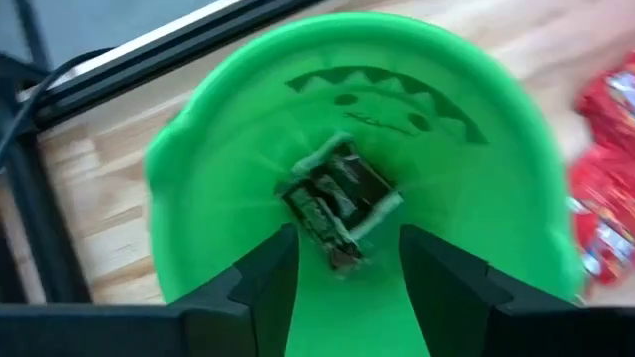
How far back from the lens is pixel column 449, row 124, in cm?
Its depth is about 17 cm.
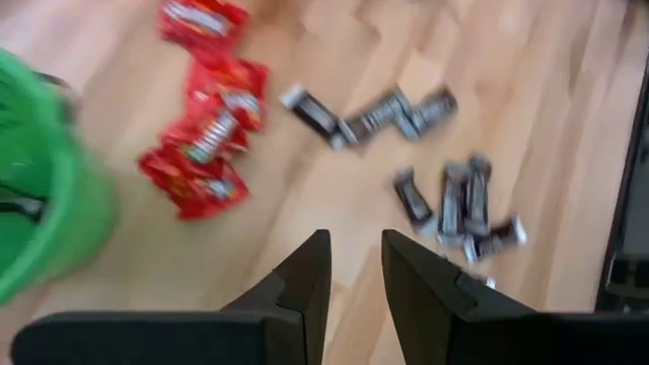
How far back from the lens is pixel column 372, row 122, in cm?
Its depth is about 35 cm.
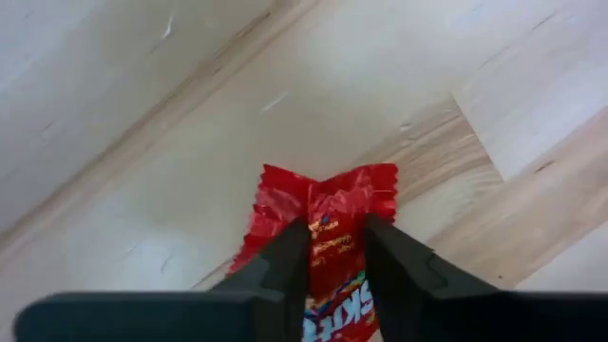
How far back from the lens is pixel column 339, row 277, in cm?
Its depth is about 10 cm.
